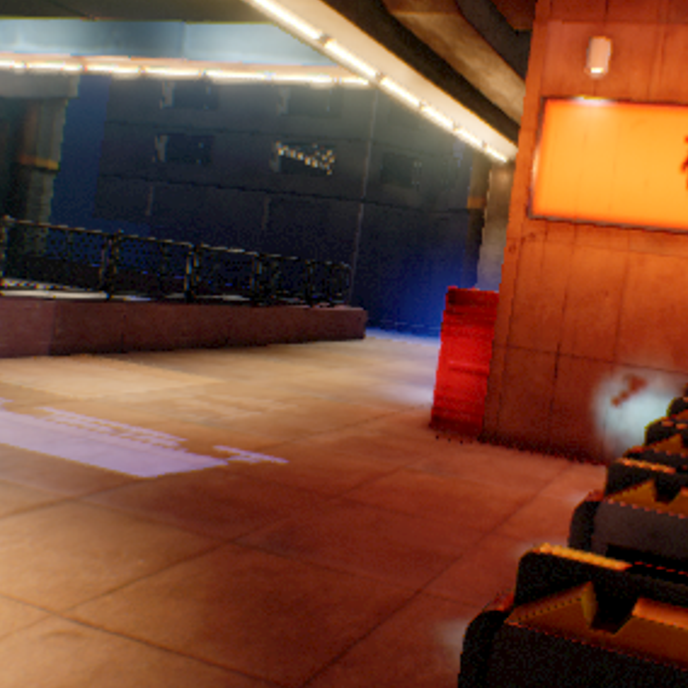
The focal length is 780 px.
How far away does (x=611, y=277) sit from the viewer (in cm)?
971

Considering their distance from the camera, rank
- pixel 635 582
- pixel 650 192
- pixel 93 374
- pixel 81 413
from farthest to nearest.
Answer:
pixel 93 374 > pixel 81 413 > pixel 650 192 > pixel 635 582

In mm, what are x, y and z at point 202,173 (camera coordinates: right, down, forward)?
(-7195, -9372, 43811)

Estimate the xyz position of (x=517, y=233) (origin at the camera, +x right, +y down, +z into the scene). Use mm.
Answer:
(2418, -1524, 10333)

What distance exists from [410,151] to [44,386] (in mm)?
30769

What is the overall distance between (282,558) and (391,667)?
5.39ft

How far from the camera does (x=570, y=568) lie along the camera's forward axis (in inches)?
100

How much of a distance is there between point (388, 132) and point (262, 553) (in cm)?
3549

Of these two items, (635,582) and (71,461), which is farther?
(71,461)

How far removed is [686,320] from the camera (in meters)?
9.25

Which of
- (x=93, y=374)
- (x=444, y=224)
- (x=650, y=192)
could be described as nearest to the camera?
(x=650, y=192)

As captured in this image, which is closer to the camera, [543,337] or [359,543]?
[359,543]

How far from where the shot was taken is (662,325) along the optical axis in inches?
370

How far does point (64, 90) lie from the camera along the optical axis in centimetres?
3401

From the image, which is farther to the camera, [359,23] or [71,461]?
[359,23]

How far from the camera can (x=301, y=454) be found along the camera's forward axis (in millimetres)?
8924

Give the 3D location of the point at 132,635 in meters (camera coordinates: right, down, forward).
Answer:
(-1.06, 1.53, 4.59)

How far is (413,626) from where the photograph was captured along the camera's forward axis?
4840mm

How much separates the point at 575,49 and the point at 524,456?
5.48 metres

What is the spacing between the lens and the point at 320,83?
24.1m

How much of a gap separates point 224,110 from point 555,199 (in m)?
36.0

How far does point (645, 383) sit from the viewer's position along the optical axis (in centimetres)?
954

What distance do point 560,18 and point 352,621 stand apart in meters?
8.43
